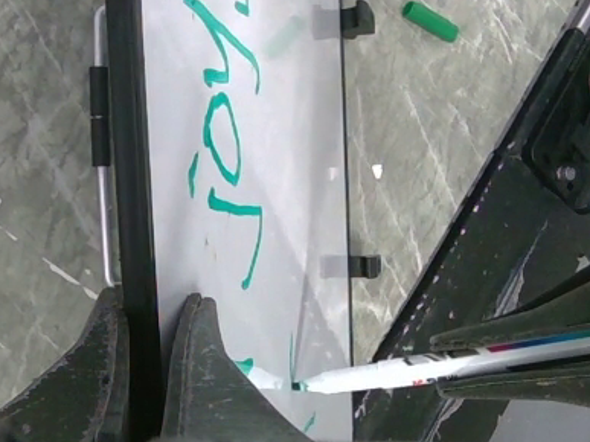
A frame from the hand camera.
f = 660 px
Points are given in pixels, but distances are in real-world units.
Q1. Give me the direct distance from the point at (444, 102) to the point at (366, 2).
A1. roughly 9.1 centimetres

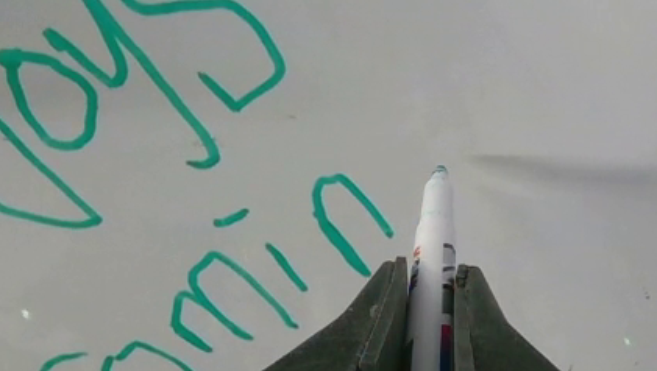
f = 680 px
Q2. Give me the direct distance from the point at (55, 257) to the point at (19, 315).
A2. roughly 3.1 centimetres

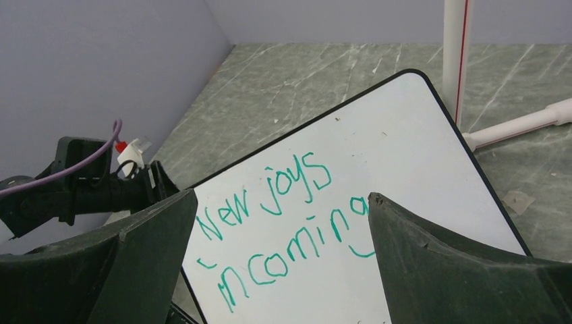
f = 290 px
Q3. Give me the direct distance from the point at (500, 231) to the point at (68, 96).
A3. roughly 84.6 centimetres

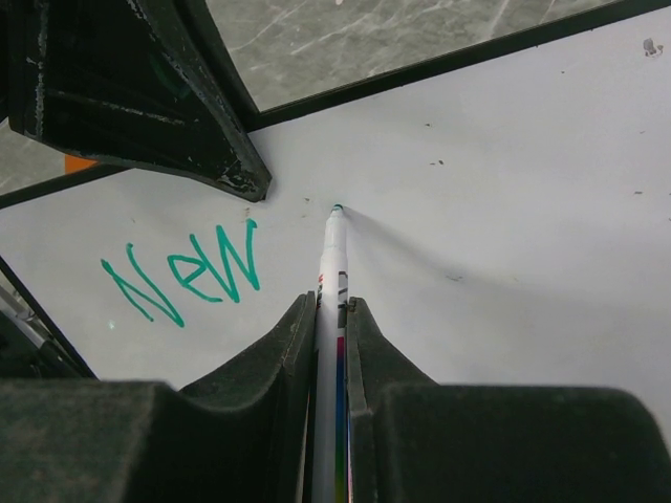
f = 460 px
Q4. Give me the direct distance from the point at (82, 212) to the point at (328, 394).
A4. roughly 16.9 centimetres

